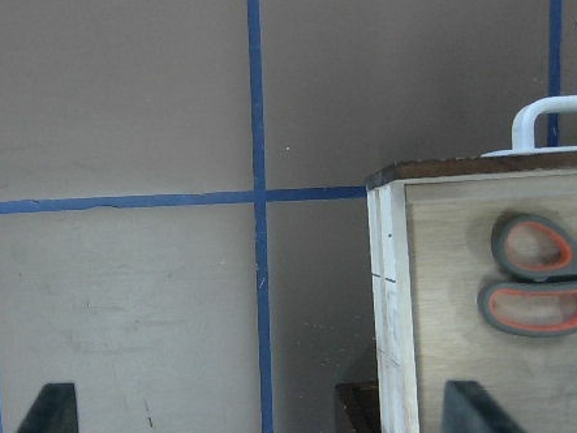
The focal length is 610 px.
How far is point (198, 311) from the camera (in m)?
0.516
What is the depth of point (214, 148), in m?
0.502
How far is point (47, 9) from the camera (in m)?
0.495
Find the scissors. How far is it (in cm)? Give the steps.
Pixel: (575, 279)
Edges: (541, 336), (564, 231)
Apparent size = √((564 - 541)² + (336 - 231)²) = 107 px
True size ≈ 6.6 cm
Distance from the camera = focal length × true size / apparent size = 610 × 6.6 / 107 = 37.6 cm
